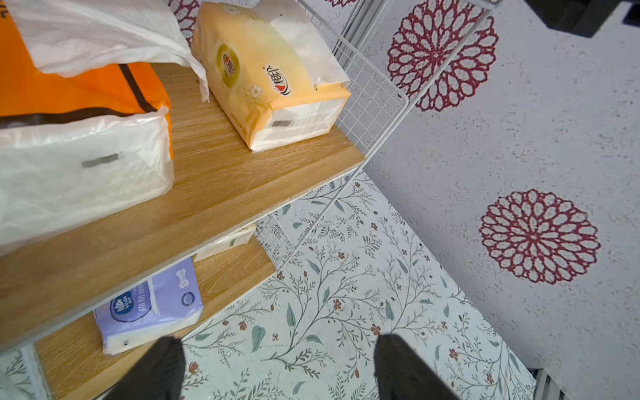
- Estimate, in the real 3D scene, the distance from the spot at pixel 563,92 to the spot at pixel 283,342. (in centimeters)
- I get 57.8 cm.
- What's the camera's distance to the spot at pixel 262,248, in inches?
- Its depth is about 18.8 in.
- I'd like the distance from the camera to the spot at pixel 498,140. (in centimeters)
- It's 60.1 cm away.
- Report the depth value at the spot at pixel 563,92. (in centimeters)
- That's 52.4 cm.
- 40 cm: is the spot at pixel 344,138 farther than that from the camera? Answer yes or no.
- No
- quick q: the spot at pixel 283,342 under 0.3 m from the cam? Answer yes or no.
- No
